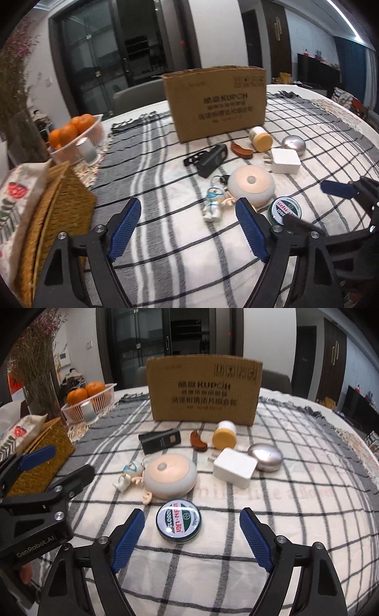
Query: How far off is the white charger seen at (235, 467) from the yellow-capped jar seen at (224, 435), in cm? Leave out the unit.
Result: 6.3
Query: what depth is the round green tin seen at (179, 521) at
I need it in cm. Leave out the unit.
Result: 14.2
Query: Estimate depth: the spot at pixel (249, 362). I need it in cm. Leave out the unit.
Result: 19.5
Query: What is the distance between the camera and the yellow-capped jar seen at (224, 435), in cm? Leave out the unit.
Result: 22.2
